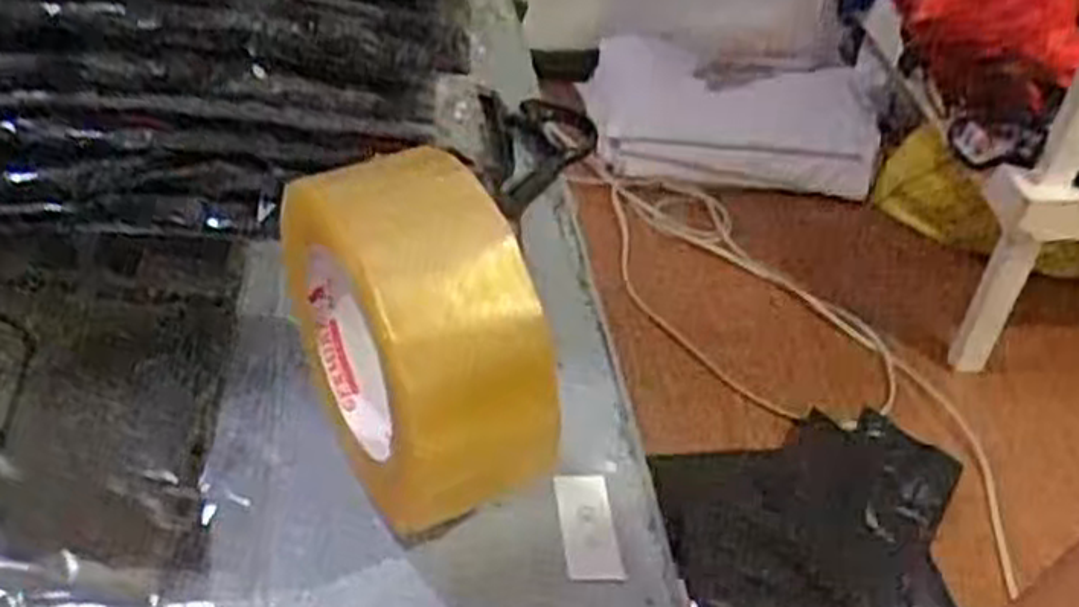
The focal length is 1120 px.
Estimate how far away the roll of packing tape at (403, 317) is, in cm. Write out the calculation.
Edges: (363, 162), (486, 505)
Physical span: about 12.7 cm
Span in the image = sqrt((486 - 363)^2 + (505 - 162)^2) = 364 px
Distance from the camera = focal length * physical span / span in the image = 1120 * 12.7 / 364 = 39.1 cm
